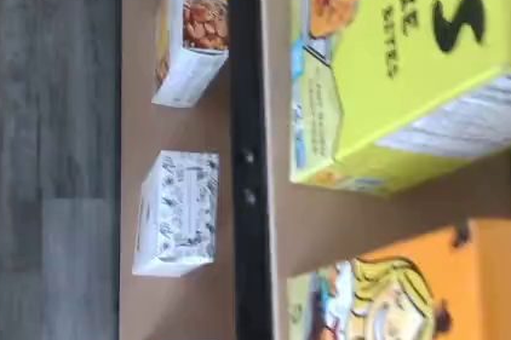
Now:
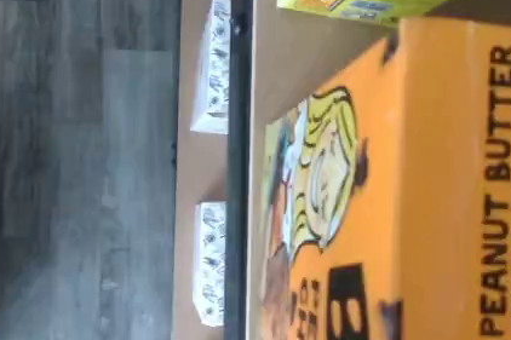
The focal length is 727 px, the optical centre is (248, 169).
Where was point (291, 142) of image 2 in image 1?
[333, 295]
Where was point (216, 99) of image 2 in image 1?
[167, 245]
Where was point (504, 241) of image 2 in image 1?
out of view
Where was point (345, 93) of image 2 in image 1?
[408, 263]
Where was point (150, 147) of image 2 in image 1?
[90, 292]
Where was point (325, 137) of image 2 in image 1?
[386, 294]
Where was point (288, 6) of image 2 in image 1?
[301, 182]
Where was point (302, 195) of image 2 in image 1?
[361, 339]
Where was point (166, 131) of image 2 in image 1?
[105, 276]
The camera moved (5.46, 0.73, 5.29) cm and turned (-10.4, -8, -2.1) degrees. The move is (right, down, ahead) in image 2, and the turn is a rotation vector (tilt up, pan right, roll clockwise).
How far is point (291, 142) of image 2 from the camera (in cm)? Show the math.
In image 1: (333, 295)
Lens distortion: small
Corrected for the turn = (333, 295) rotated by (10.4, 8, 2.1) degrees = (434, 168)
Shift in x = 434 - 291 = 143 px
Pixels from centre = 434 - 248 = 186 px
Depth = (focal length * move right - pixels from centre * move ahead) / shift = (727 * 5.46 - 186 * 5.29) / 143 = (3969.42 - 983.94) / 143 = 2985.48 / 143 = 20.9 cm
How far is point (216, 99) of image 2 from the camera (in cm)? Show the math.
In image 1: (167, 245)
Lens distortion: small
Corrected for the turn = (167, 245) rotated by (10.4, 8, 2.1) degrees = (269, 111)
Shift in x = 269 - 216 = 53 px
Pixels from centre = 269 - 248 = 21 px
Depth = (focal length * move right - pixels from centre * move ahead) / shift = (727 * 5.46 - 21 * 5.29) / 53 = (3969.42 - 111.09) / 53 = 3858.33 / 53 = 72.8 cm
